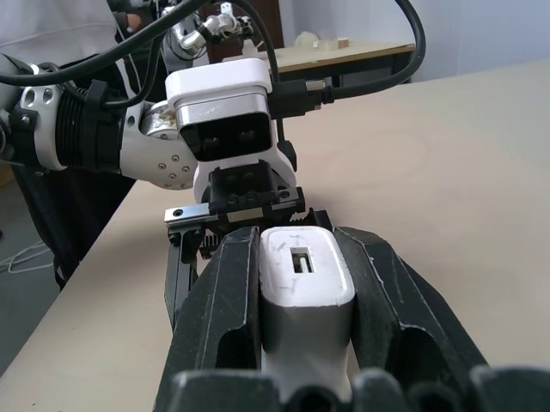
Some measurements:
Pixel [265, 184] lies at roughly 0.186 meters from the camera.
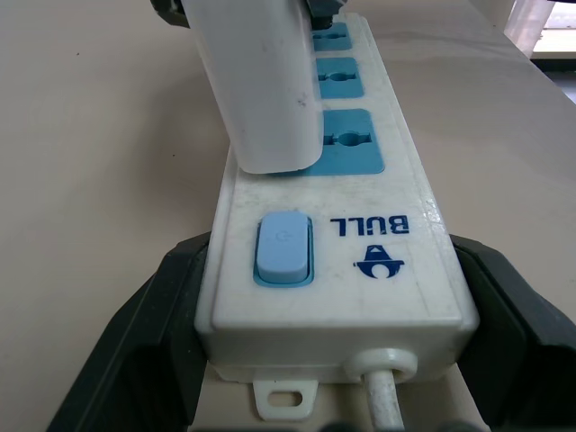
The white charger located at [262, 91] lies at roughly 0.075 meters from the camera.
